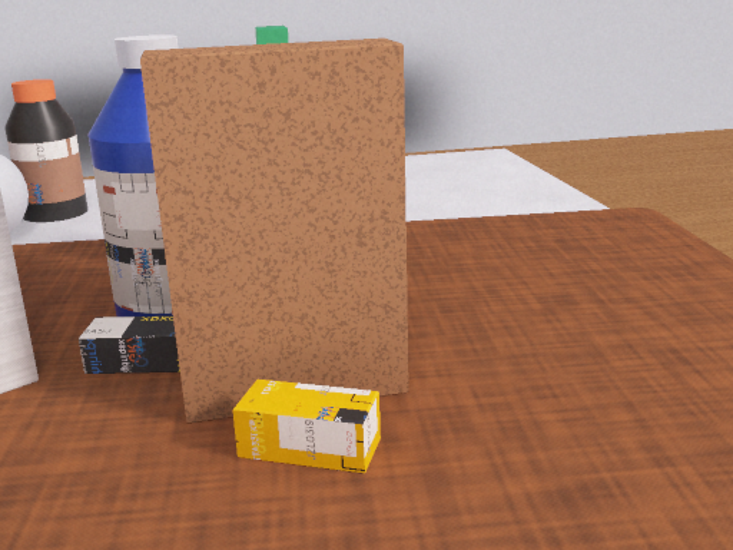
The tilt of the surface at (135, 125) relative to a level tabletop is 55 degrees.
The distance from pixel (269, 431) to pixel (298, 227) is 80 millimeters.
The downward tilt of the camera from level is 21 degrees.
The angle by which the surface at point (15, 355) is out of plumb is 0 degrees.
